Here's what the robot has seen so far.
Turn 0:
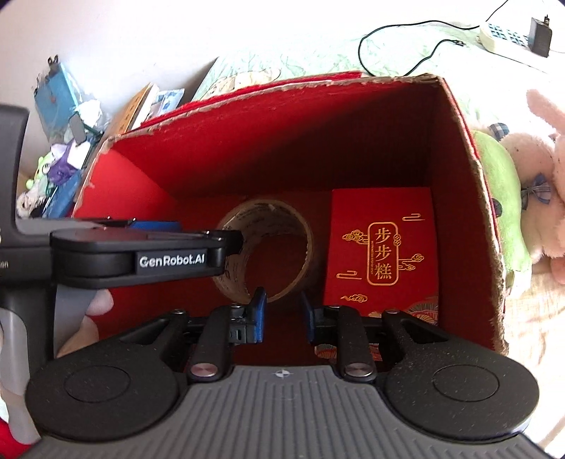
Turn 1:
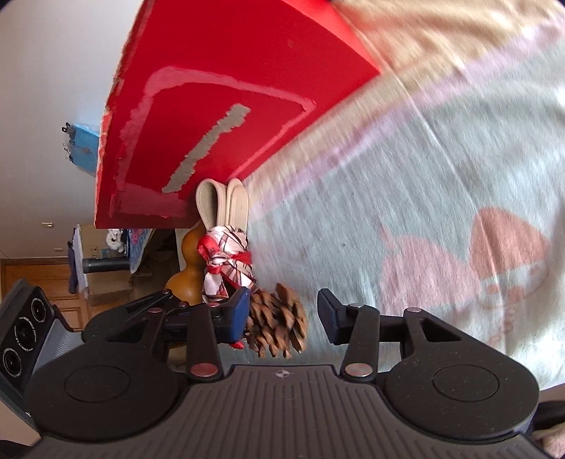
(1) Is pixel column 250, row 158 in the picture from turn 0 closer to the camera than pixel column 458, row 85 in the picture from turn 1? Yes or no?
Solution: No.
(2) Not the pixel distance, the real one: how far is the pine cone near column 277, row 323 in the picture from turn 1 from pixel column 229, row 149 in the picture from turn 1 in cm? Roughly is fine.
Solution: 13
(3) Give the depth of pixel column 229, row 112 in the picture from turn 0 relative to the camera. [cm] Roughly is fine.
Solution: 18
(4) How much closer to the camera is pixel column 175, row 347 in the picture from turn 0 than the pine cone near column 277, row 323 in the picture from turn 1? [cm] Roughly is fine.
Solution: 9
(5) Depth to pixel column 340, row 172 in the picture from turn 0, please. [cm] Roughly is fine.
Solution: 23
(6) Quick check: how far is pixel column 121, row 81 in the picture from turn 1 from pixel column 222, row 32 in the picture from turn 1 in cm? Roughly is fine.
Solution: 5
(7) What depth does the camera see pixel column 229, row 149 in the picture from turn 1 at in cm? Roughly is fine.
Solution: 18
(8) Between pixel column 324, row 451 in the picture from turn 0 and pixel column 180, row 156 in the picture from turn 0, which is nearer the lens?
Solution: pixel column 324, row 451 in the picture from turn 0
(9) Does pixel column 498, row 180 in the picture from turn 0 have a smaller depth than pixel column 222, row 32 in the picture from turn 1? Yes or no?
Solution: No.
